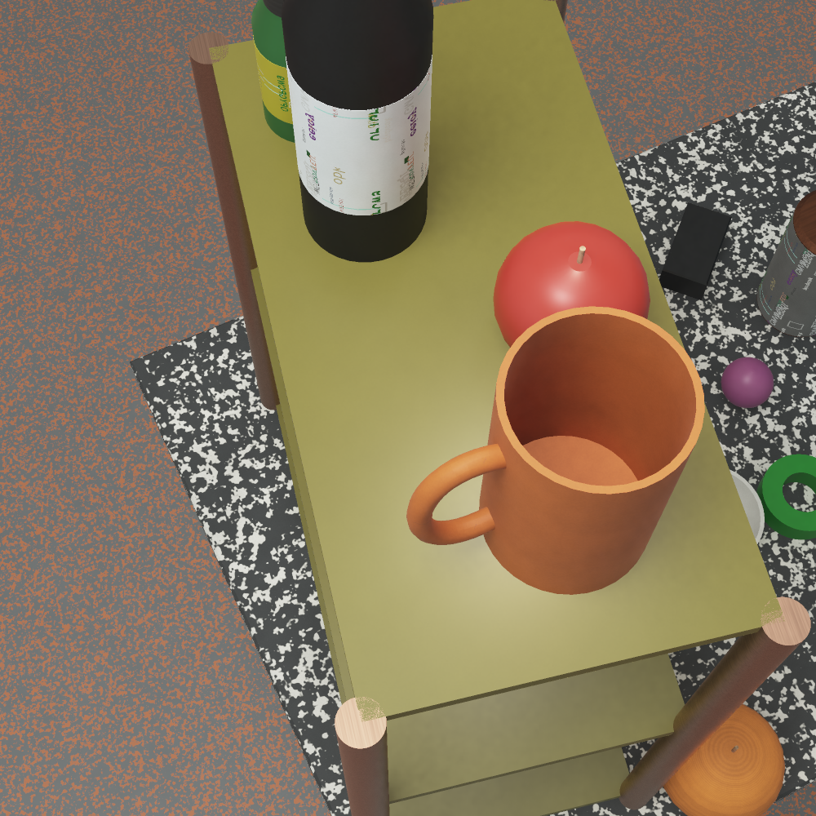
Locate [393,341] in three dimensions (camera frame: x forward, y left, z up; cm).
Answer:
(63.0, 0.7, 3.1)

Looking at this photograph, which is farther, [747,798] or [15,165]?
[15,165]

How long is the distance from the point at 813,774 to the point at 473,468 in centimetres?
57.4

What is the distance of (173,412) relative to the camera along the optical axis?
1069 millimetres

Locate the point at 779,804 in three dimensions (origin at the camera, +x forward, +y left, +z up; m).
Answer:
(1.769, -0.482, -0.515)

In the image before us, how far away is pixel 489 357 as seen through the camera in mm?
627

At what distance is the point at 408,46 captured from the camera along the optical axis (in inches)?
20.67

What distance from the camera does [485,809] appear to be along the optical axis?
933mm

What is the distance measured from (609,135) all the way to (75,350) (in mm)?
920

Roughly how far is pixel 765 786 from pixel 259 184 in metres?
0.514

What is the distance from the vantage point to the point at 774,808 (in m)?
1.767

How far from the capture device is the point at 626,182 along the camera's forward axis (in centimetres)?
116.6

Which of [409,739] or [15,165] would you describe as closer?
[409,739]

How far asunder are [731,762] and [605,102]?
1566mm

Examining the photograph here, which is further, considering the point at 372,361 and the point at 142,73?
the point at 142,73

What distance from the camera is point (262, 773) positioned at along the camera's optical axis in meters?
1.782

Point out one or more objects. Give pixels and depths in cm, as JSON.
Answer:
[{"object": "ball", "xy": [747, 382], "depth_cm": 104.2}]

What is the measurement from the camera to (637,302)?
0.582m
